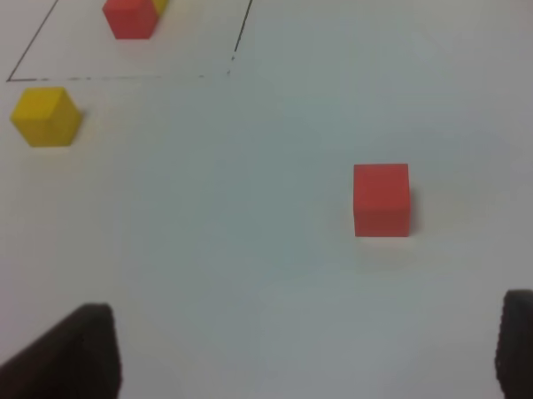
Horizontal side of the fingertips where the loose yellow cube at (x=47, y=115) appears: left
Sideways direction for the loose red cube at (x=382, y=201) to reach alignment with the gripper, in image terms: left.
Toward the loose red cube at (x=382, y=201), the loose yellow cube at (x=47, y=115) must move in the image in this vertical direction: down.
